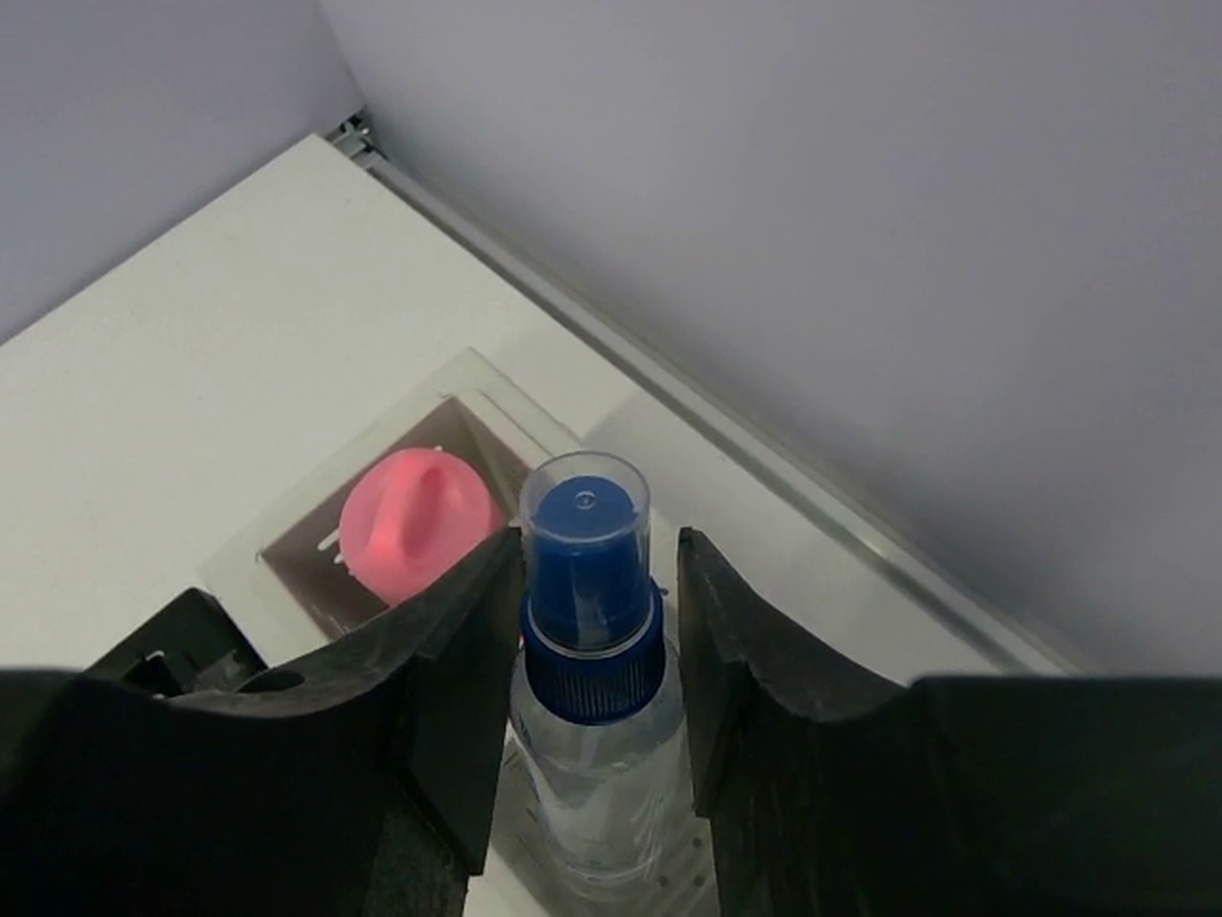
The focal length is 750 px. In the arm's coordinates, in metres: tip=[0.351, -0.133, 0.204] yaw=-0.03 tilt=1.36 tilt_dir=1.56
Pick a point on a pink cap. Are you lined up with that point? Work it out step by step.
Pink cap: pixel (422, 507)
Where the gripper would land if lowered vertically: (598, 549)
Offset right in the picture ≈ -0.051 m
Offset up in the picture ≈ 0.024 m
Picture right, in the arm's axes = (cos(yaw), sin(yaw)) = (cos(-0.03), sin(-0.03)) = (1.000, -0.030)
Picture up, in the arm's axes = (-sin(yaw), cos(yaw)) = (0.030, 1.000)
Move = offset right * picture right + offset up * picture up = -0.051 * (1.000, -0.030) + 0.024 * (0.030, 1.000) = (-0.050, 0.026) m
New position = tip + move = (0.351, -0.133) + (-0.050, 0.026) = (0.301, -0.107) m
Distance to move = sqrt((-0.050)^2 + 0.026^2) = 0.056 m
Lined up (within 0.02 m)? 0.056 >= 0.02, so no
